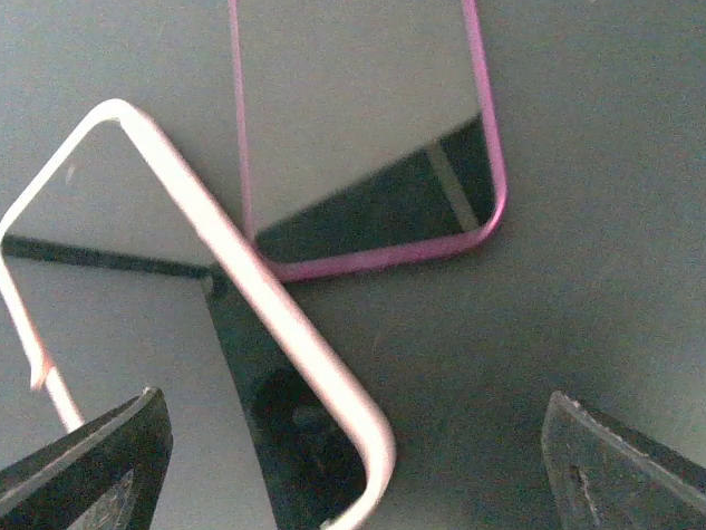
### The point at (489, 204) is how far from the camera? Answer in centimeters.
10.7 cm

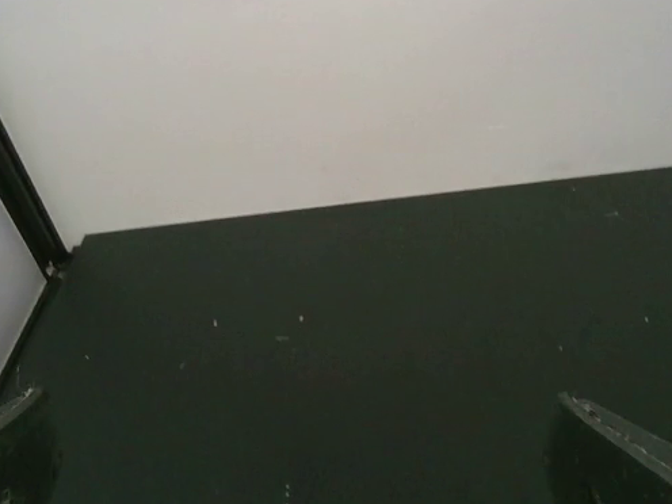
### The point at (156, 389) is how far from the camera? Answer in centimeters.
46.1 cm

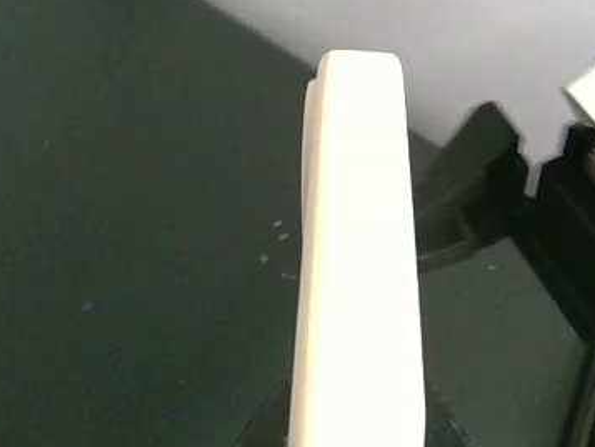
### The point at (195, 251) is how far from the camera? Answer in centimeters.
50.6 cm

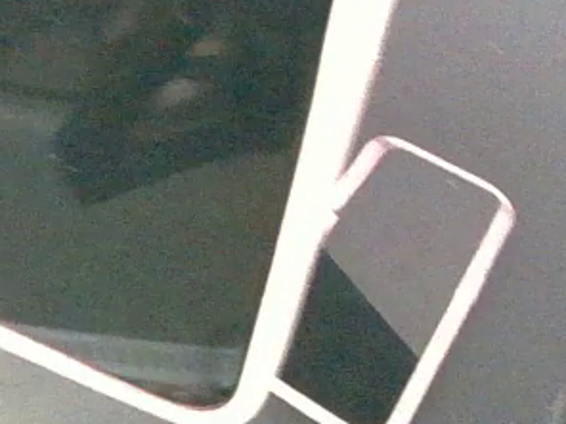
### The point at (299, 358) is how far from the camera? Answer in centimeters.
33.9 cm

